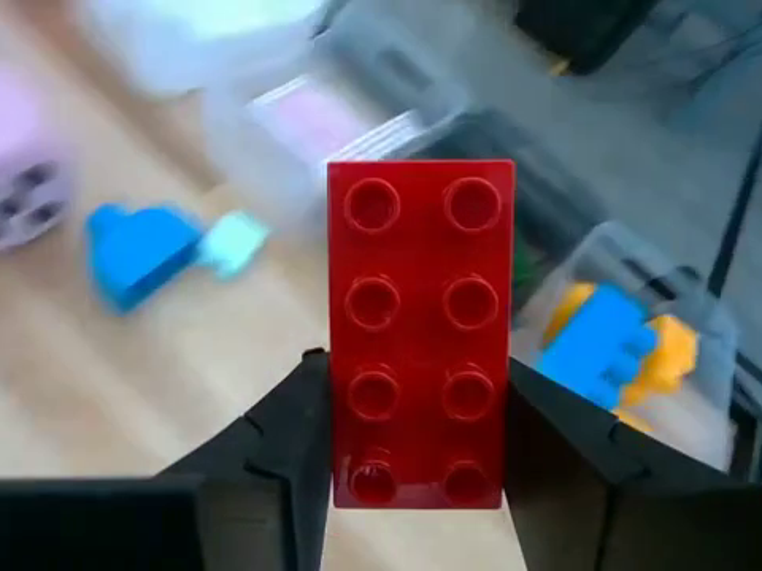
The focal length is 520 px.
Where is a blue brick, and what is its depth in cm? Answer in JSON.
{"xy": [145, 240], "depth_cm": 32.3}
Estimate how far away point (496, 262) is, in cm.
8.8
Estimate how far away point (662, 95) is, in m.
2.901
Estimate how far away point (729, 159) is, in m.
2.848
